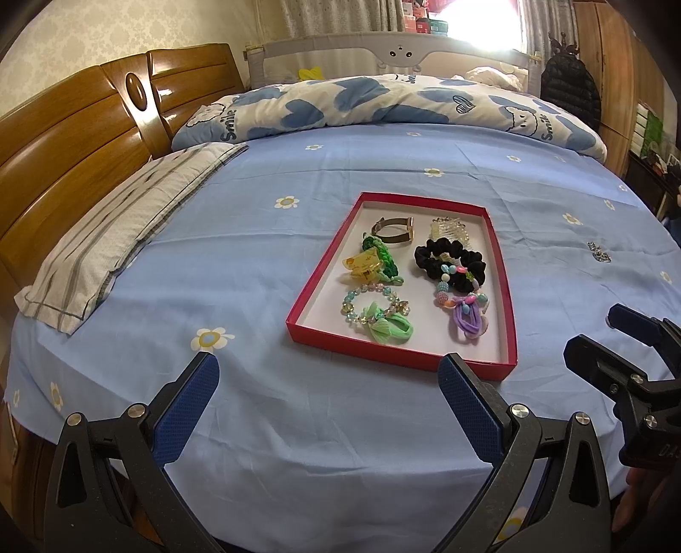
Question: What is the direct line distance between the blue bedsheet at (238, 255) and the red tray at (399, 360)? A rough figure will do. Use a full sentence.
Answer: The estimated distance from the red tray at (399, 360) to the blue bedsheet at (238, 255) is 11in.

Question: Compute the norm of the vector from the spot at (287, 495) to the spot at (416, 72). A rough figure will do. Use a full sentence.
Answer: The distance of the spot at (287, 495) from the spot at (416, 72) is about 72in.

Question: The spot at (117, 189) to the spot at (238, 63), how far? A rough figure will do. Use a full sentence.
Answer: In the real scene, the spot at (117, 189) and the spot at (238, 63) are separated by 51in, point to point.

Question: Which has more distance from the camera: the blue bedsheet at (238, 255) or the spot at (125, 384)? Use a full sentence.
Answer: Of the pair the spot at (125, 384) and the blue bedsheet at (238, 255), the one farther out is the blue bedsheet at (238, 255).

Question: how far the spot at (297, 476) from the spot at (132, 161)
A rough figure will do. Use a full sentence.
Answer: The 3D distance between the spot at (297, 476) and the spot at (132, 161) comes to 42in.

Question: How far away from the viewer does the red tray at (399, 360) sit? A rough figure will do. Use a full sentence.
Answer: The distance from the camera to the red tray at (399, 360) comes out to 8in.

Question: Tell me how far into the scene the spot at (297, 476) sits, measured from the camera. A rough figure will do. Use a full sentence.
Answer: The spot at (297, 476) sits 6in from the camera.

Question: Let me know whether the spot at (416, 72) is farther from the camera than 30in.
Answer: yes

